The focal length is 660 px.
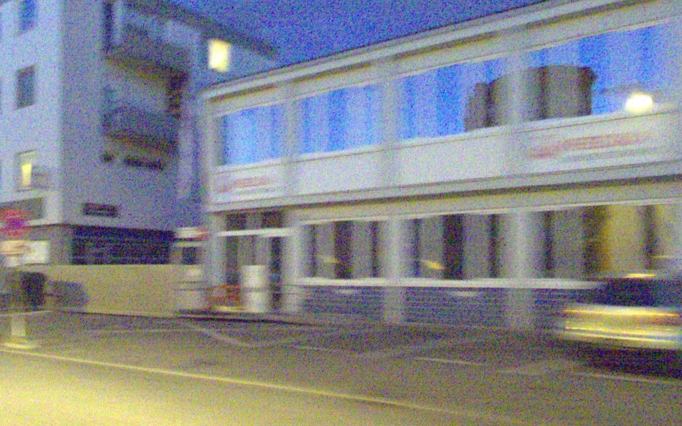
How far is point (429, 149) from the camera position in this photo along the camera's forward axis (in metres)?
16.1

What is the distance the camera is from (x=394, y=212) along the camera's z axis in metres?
16.8

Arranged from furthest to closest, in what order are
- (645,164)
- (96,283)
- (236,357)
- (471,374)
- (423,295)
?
(96,283) → (423,295) → (645,164) → (236,357) → (471,374)

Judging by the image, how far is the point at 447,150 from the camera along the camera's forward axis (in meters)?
15.9

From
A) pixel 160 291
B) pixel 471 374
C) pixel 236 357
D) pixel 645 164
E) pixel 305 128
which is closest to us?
pixel 471 374

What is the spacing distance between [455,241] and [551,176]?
5.91 meters

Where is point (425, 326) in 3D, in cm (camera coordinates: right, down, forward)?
(191, 256, 1578)

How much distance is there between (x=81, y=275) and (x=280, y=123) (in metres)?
9.11

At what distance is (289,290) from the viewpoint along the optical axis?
18.3 meters

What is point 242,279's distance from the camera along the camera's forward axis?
20.9 m

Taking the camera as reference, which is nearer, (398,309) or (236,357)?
(236,357)

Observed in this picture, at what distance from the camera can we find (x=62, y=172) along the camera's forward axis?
78.9 feet

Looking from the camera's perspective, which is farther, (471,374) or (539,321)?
(539,321)

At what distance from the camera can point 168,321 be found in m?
17.8

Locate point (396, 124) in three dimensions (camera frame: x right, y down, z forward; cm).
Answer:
(129, -207, 1670)

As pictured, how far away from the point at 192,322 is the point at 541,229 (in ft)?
28.4

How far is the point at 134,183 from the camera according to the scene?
1067 inches

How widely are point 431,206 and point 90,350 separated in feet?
27.9

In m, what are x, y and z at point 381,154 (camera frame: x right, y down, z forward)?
(0.92, -1.38, 16.79)

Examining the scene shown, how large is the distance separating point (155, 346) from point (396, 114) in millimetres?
8017

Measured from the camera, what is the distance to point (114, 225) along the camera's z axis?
25986mm

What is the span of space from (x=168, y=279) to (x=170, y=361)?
995 cm

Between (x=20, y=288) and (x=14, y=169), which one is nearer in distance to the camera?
(x=20, y=288)
